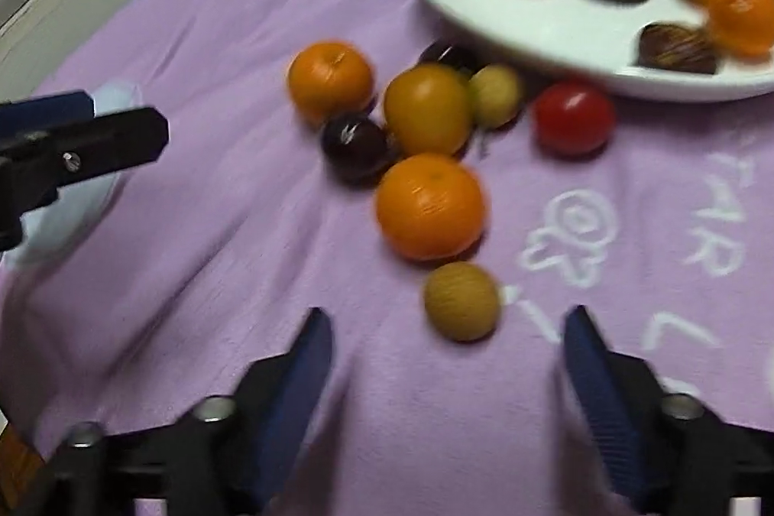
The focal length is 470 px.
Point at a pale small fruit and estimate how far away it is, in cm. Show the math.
Location: (461, 303)
Edges: (461, 262), (461, 342)
Size in the image = 342 − 262 = 80 px
Real size ≈ 2.4 cm
Depth = focal length × real size ÷ size in the image = 470 × 2.4 ÷ 80 = 14.1 cm
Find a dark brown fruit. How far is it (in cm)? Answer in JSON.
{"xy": [674, 47], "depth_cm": 17.3}
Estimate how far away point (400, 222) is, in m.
0.15
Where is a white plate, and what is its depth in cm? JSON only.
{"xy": [568, 30], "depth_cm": 22.4}
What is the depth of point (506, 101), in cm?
18.8
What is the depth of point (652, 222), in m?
0.16
